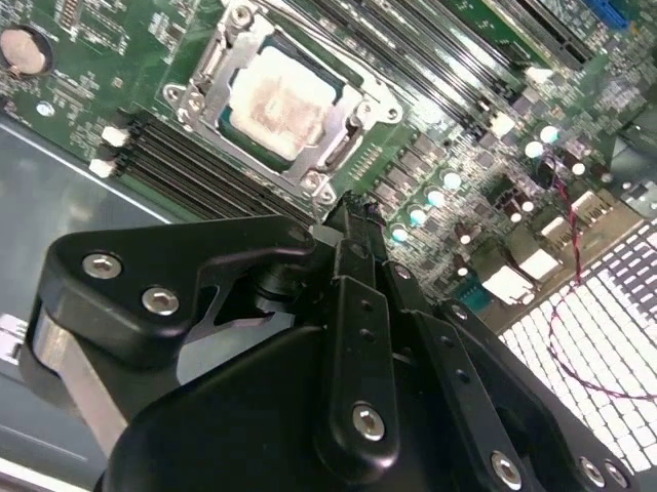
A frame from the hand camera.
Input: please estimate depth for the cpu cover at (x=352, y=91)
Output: About 18.9 cm from the camera.
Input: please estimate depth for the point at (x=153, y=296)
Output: About 7.0 cm from the camera.
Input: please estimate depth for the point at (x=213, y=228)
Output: About 9.5 cm from the camera.
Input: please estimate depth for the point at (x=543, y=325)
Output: About 20.2 cm from the camera.
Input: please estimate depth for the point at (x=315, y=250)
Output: About 11.8 cm from the camera.
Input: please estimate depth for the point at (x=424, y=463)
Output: About 6.7 cm from the camera.
